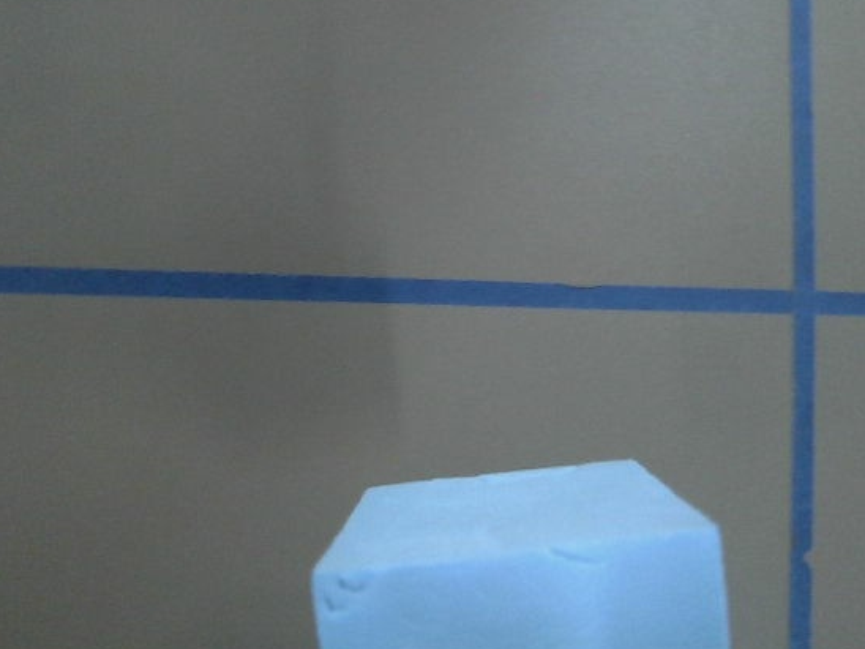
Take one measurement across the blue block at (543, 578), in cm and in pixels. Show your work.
True span ≈ 6.8 cm
Edges: (313, 578), (723, 578)
Apparent span = 723 - 313 = 410 px
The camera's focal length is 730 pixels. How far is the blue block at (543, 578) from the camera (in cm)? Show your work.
Depth = focal length · true span / apparent span = 730 · 6.8 / 410 = 12.1 cm
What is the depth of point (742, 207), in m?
0.312
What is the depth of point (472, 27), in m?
0.302
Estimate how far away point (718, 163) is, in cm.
31.2
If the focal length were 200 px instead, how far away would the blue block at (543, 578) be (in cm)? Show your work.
Depth = focal length · true span / apparent span = 200 · 6.8 / 410 = 3.3 cm
